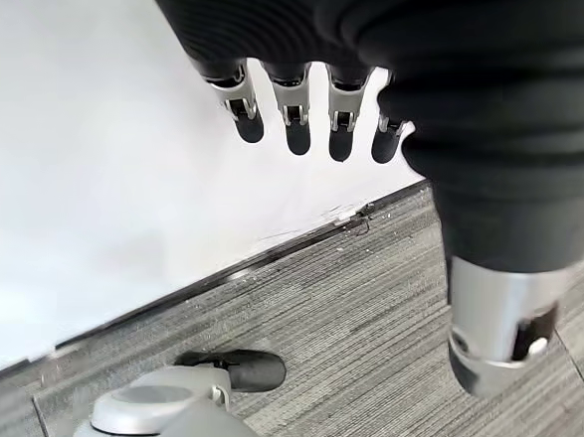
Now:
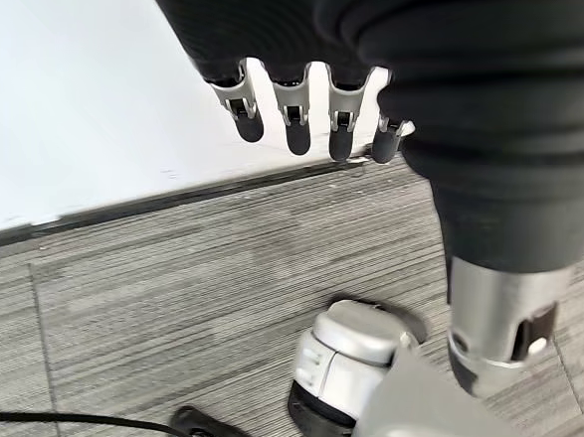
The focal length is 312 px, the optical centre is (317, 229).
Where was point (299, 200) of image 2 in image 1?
[309, 270]
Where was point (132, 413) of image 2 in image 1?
out of view
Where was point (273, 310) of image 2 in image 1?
[301, 398]
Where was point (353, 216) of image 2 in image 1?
[365, 277]
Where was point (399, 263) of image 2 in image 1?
[419, 320]
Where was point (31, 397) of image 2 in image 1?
out of view
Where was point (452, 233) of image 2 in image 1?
on the gripper
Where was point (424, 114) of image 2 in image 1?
on the gripper
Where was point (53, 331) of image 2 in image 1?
out of view
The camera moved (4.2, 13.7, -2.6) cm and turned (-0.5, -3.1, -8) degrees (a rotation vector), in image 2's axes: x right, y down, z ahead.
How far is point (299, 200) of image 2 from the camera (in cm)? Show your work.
In image 1: (309, 270)
Lens distortion: small
With the camera's turn undone = (309, 270) rotated by (0.5, 3.1, 8) degrees = (320, 267)
Disparity in y = 267 - 200 = 67 px
Pixels from centre = 267 - 229 = 38 px
Depth = (focal length * move down - pixels from centre * move ahead) / disparity = (312 * 13.7 - 38 * (-2.6)) / 67 = (4274.4 - (-98.8)) / 67 = 4373.2 / 67 = 65.3 cm
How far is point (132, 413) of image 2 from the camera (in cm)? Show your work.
In image 1: out of view, so can't triangulate
Estimated depth ≈ 50.5 cm
